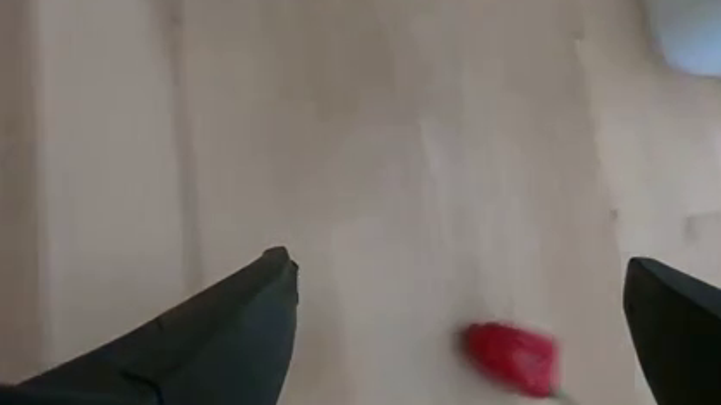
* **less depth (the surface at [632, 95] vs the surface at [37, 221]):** The surface at [37, 221].
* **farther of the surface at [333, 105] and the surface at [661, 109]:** The surface at [661, 109].
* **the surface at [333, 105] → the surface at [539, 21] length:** 12cm.
